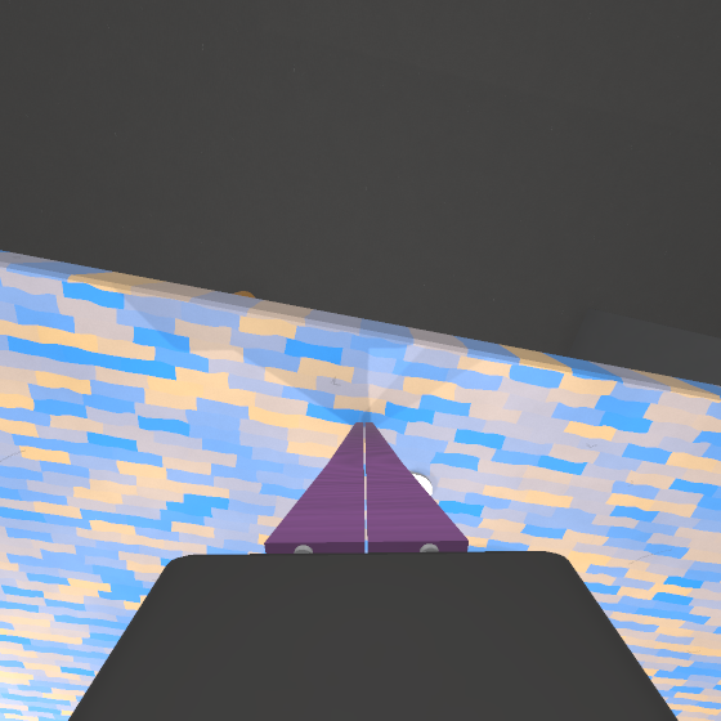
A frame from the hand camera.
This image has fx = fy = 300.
1. Say the depth of the spot at column 234, row 290.
A. 18.7in
B. 28.0in
C. 42.0in
C
2. What's the camera depth reading for the spot at column 183, row 413?
A. 10.9in
B. 18.7in
C. 32.3in
D. 6.3in
D
3. What's the z-distance of the spot at column 19, row 180 from the camera?
A. 37.6in
B. 9.8in
C. 19.2in
A
4. I want to know how far the spot at column 604, row 79 is from the camera.
A. 33.8in
B. 57.3in
A
